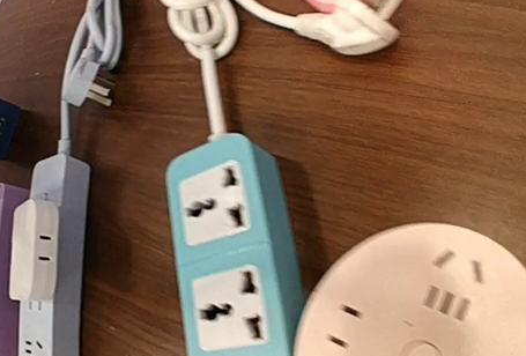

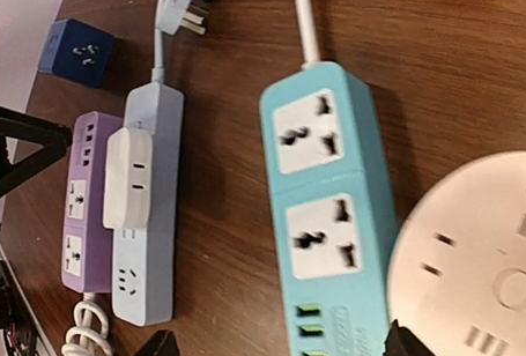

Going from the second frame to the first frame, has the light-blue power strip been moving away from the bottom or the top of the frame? the top
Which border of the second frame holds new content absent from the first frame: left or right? left
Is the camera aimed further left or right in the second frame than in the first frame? left
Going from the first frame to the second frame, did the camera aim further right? no
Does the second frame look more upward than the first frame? no
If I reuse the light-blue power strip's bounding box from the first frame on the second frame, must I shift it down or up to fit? up
